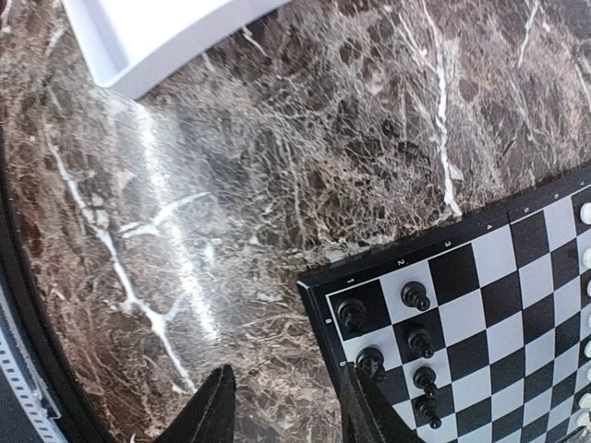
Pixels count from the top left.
how much the gripper must go left-right, up-down and front-back for touching the white tray near (134, 41)? -> The three-part move needed to put the fingertips on the white tray near (134, 41) is 11.0cm left, 12.5cm up and 15.9cm forward.
What direction, left or right, puts the gripper in line with the board near (503, 276)? -> For alignment with the board near (503, 276), the direction of travel is right.
Compute the distance from the fingertips to the black pawn near (413, 294). -> The gap from the gripper tips to the black pawn near (413, 294) is around 10.3cm.
Suppose you drive the end effector forward by 10cm. Would you still come up short of the board near (503, 276)? -> No.
